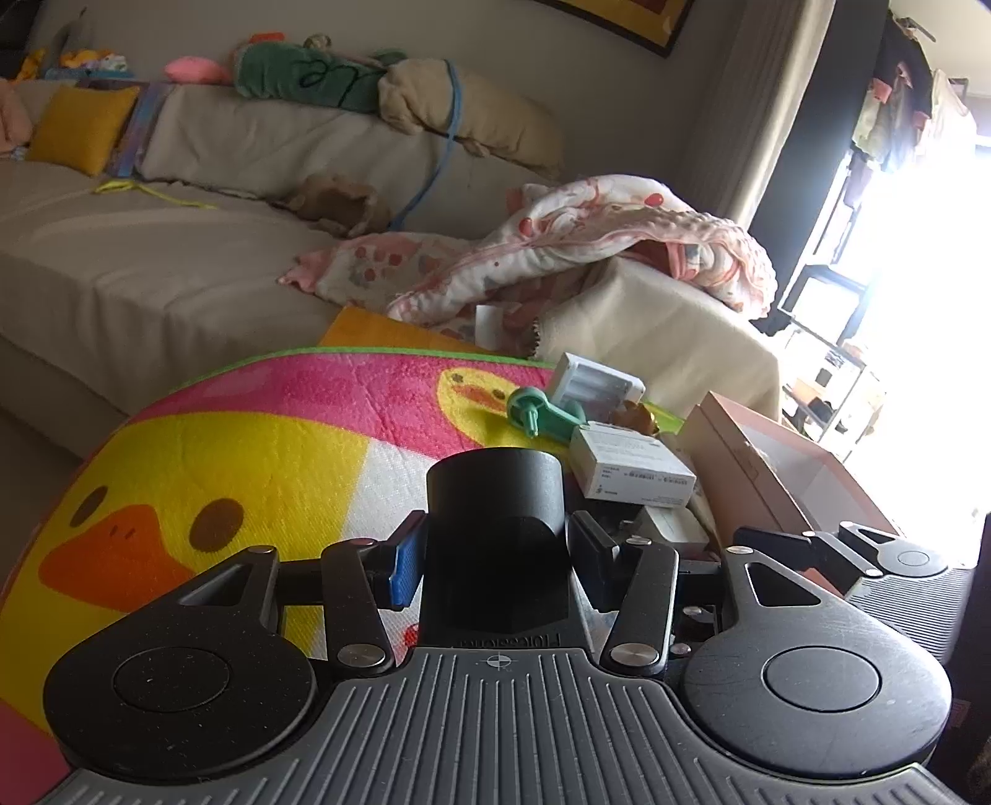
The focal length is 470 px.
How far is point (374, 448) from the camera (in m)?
0.24
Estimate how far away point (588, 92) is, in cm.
101.2
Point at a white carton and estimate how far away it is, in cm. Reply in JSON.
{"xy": [620, 465], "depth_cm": 25.9}
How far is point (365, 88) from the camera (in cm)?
83.0
